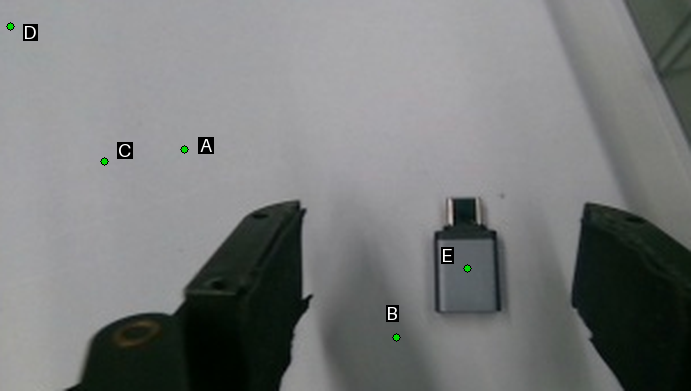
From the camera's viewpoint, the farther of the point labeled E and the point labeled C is the point labeled C.
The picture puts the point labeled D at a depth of 157 millimeters.
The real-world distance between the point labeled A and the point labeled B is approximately 74 millimeters.
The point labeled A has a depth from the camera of 137 millimeters.
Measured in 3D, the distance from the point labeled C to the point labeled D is 56 millimeters.
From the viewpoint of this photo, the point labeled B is 115 millimeters away.
